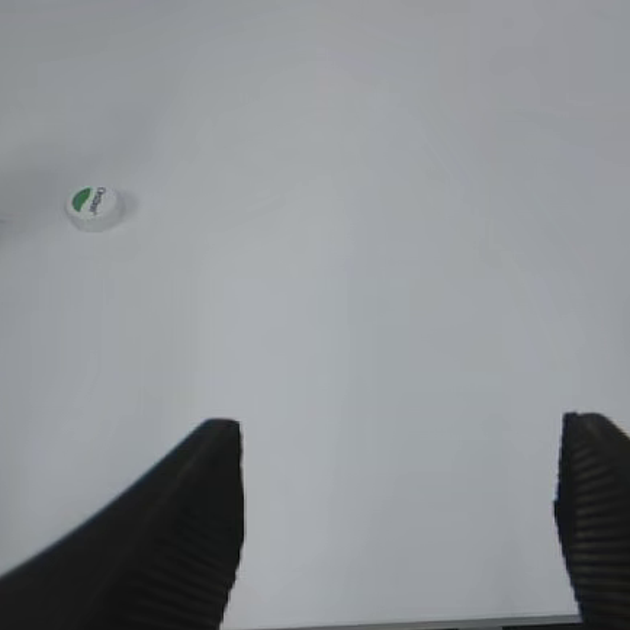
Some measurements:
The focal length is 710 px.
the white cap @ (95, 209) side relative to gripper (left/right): Left.
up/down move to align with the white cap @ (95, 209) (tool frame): 5 cm down.
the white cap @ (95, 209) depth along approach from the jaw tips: 34 cm.
